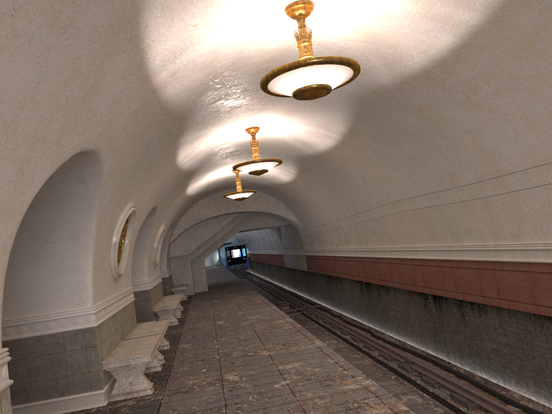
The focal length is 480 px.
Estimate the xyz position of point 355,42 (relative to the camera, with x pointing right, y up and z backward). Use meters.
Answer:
(0.94, 1.96, -5.68)

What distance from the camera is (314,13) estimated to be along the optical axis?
5.00m

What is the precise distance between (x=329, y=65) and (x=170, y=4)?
1.49 m

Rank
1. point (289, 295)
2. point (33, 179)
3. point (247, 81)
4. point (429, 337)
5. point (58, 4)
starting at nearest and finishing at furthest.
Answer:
point (58, 4), point (33, 179), point (247, 81), point (429, 337), point (289, 295)

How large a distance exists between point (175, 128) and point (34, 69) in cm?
419

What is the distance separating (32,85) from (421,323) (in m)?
8.91

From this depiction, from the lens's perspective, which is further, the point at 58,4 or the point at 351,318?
the point at 351,318

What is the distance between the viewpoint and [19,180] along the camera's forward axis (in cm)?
335

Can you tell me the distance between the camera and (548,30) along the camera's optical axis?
4278mm

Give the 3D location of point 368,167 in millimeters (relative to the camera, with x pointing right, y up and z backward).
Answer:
(1911, 803, -9823)

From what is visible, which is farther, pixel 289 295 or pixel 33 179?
pixel 289 295

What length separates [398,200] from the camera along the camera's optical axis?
31.3ft

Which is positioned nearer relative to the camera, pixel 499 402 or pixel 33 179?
pixel 33 179

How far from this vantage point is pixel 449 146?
22.8 feet

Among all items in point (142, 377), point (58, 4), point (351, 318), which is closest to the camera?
point (58, 4)

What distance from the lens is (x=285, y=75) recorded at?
14.7 feet

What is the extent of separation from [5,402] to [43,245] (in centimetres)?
294

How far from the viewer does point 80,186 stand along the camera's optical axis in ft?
18.0

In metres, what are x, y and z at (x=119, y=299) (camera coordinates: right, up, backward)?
(-2.55, -1.51, -7.81)

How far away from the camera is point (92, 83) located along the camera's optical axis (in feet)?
12.4

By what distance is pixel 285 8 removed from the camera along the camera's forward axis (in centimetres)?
478

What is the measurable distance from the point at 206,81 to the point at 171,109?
593 mm

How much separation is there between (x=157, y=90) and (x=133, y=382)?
3678mm
